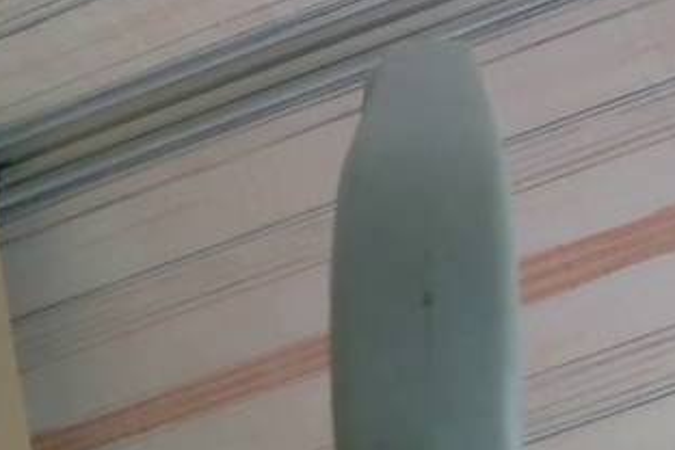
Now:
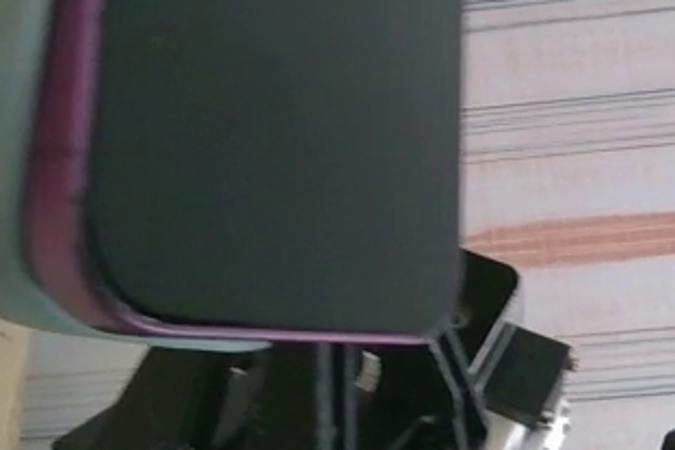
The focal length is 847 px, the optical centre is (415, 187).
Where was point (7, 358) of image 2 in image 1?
out of view
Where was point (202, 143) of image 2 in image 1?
moved
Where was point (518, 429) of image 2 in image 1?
out of view
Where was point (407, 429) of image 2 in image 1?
out of view
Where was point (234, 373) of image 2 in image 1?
out of view
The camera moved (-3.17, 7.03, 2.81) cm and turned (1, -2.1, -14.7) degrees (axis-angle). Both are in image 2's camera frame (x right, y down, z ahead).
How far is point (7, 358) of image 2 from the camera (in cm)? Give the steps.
In image 1: out of view, so can't triangulate
Depth ≈ 57.3 cm
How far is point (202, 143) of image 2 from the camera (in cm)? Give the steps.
In image 1: it moved, so can't triangulate
Depth ≈ 8.8 cm
